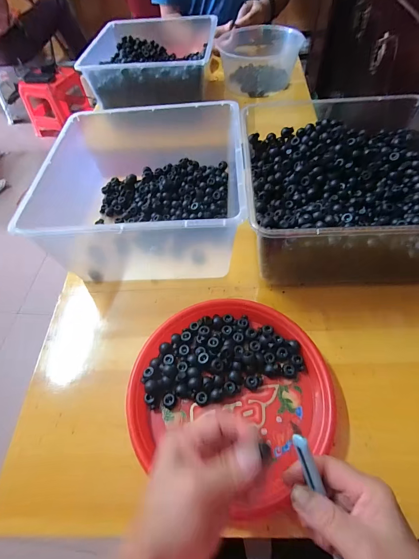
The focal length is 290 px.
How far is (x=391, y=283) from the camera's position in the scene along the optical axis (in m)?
0.432

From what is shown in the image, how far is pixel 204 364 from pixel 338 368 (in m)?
0.174

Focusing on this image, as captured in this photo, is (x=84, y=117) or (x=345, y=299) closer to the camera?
(x=345, y=299)

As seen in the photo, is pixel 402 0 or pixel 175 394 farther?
pixel 402 0

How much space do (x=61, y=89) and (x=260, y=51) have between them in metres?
1.217

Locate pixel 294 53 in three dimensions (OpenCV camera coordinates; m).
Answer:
(0.232, -0.615, 0.795)

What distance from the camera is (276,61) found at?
32.48 inches

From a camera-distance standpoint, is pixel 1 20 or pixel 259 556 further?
pixel 1 20

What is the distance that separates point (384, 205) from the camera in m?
0.451

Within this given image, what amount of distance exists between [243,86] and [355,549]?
0.948 m

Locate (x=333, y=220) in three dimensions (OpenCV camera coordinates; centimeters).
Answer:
(16.7, -7.9, 39.3)

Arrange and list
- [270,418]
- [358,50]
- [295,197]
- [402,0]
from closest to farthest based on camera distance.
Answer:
[270,418] < [295,197] < [402,0] < [358,50]

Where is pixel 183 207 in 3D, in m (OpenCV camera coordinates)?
(-0.046, -0.131, 0.530)

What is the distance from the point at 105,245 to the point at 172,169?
0.203m

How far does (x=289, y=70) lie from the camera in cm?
82.1

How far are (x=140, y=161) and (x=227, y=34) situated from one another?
592mm

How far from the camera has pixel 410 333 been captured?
399 mm

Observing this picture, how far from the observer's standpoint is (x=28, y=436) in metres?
0.352

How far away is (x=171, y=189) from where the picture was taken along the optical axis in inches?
21.81

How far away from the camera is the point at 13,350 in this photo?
97.9 cm

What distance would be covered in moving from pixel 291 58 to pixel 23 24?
178.6 cm

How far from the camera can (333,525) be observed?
8.28 inches

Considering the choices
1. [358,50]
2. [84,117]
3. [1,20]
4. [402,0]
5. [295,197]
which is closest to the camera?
[295,197]
